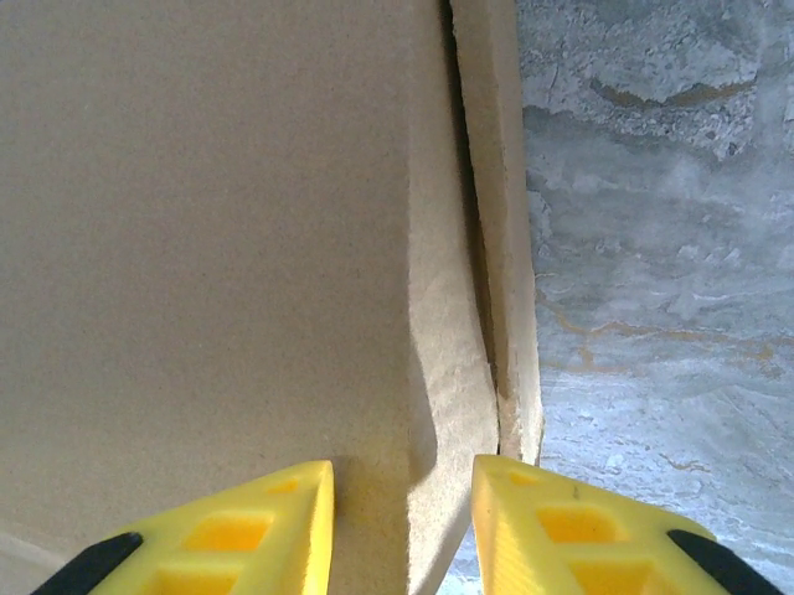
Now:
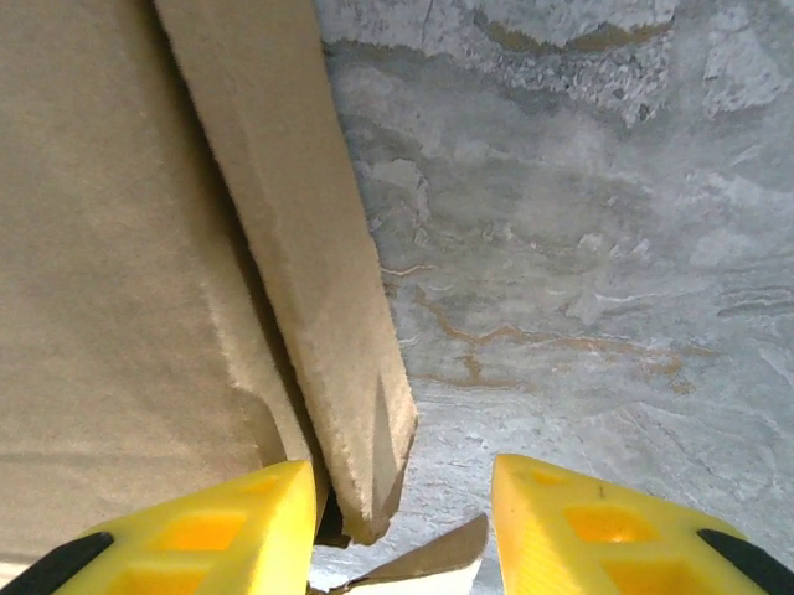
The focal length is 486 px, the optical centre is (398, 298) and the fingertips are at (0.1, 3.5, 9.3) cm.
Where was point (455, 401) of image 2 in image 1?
[570, 384]
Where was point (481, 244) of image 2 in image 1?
[594, 256]
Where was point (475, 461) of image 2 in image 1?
[586, 437]
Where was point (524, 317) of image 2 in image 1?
[630, 314]
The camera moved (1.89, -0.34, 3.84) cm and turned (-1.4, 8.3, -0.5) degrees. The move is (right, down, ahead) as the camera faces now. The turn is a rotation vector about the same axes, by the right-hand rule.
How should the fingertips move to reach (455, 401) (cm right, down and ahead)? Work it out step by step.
Same point in image 1: (570, 384)
Lens distortion: small
Without the rotation = (570, 384) rotated by (1.4, -8.3, 0.5) degrees = (493, 370)
Shift in x = 493 − 455 = 38 px
Pixels from centre = 493 − 398 = 95 px
Depth = (focal length × move right − pixels from centre × move ahead) ÷ shift = (486 × 1.89 − 95 × 3.84) ÷ 38 = (918.54 − 364.8) ÷ 38 = 553.74 ÷ 38 = 14.6 cm
Right of the camera = (x − centre x) × depth ÷ focal length = (455 − 398) × 14.6 ÷ 486 = 1.7 cm
Down from the camera = (y − centre y) × depth ÷ focal length = (401 − 298) × 14.6 ÷ 486 = 3.1 cm
From the fingertips = (right, down, depth) − fingertips = (1.7, 3.1, 14.6) − (0.1, 3.5, 9.3) = (1.6, -0.4, 5.3) cm
Between the fingers? no
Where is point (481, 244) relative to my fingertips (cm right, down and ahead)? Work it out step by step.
Same point in image 1: (594, 256)
Lens distortion: small
Without the rotation = (594, 256) rotated by (1.4, -8.3, 0.5) degrees = (517, 248)
Shift in x = 517 − 481 = 36 px
Pixels from centre = 517 − 398 = 119 px
Depth = (focal length × move right − pixels from centre × move ahead) ÷ shift = (486 × 1.89 − 119 × 3.84) ÷ 36 = (918.54 − 456.96) ÷ 36 = 461.58 ÷ 36 = 12.8 cm
Right of the camera = (x − centre x) × depth ÷ focal length = (481 − 398) × 12.8 ÷ 486 = 2.2 cm
Down from the camera = (y − centre y) × depth ÷ focal length = (244 − 298) × 12.8 ÷ 486 = -1.4 cm
From the fingertips = (right, down, depth) − fingertips = (2.2, -1.4, 12.8) − (0.1, 3.5, 9.3) = (2.1, -4.9, 3.5) cm
Between the fingers? no
